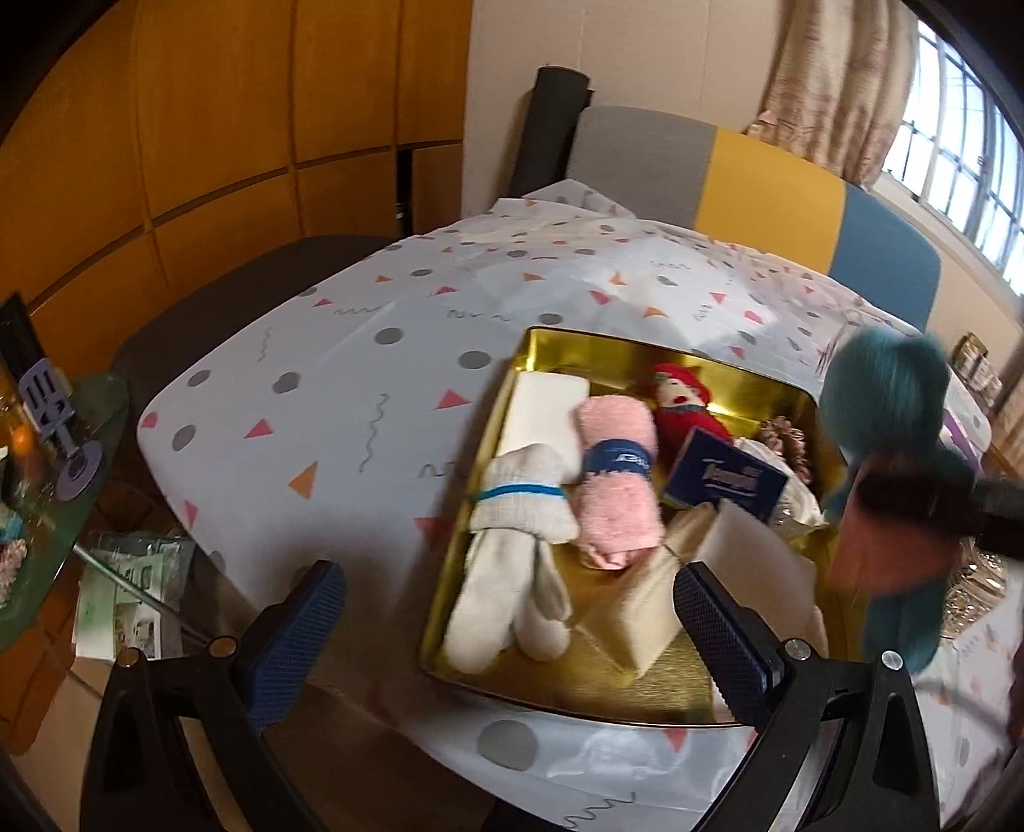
The blue tissue pack is the goal: which vertical direction on screen gets the gold tin box at x=672, y=697 there?
up
As the camera sees it, how much left or right, up or down, and forward or back does the blue tissue pack at x=723, y=482 need to travel to get to the pink towel roll at x=617, y=486? Report lengths in millimeters.
69 millimeters left / 0 millimeters down / 2 millimeters forward
Would a robot that picked up the gold tin box at x=672, y=697 and carried it to the red-capped doll need to move it farther from the camera or closer to the camera?
farther
The white sock roll at x=512, y=537 is the destination. Which way should the blue tissue pack be pushed: left or right?
left
Check this for me: is the pink towel roll at x=617, y=486 wider than 20 millimeters? Write 1 for yes and 0 for no.
1
To put the white sock roll at x=512, y=537 at the gold tin box at x=672, y=697, which way in the frame must it move? Answer with up or down.
down
